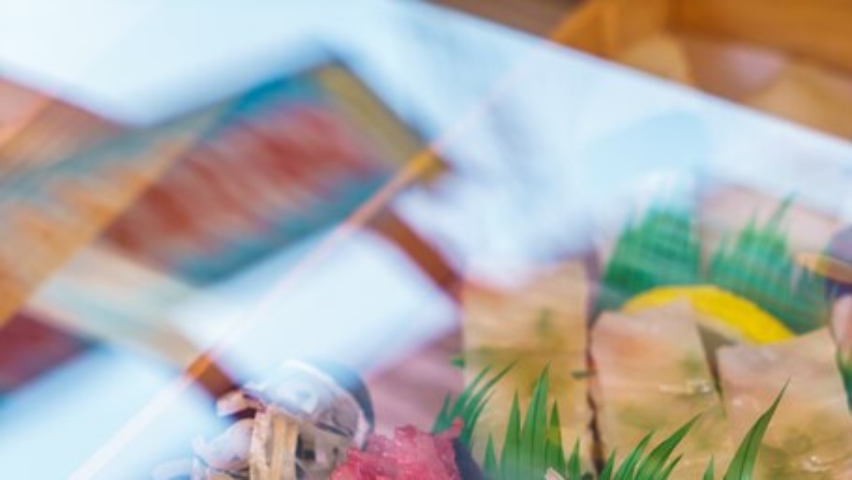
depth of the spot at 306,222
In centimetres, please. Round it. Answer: About 60 centimetres from the camera.
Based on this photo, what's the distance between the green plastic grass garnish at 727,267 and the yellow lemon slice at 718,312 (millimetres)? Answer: Estimated: 25 millimetres.
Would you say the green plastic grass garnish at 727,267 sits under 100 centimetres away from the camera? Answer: Yes
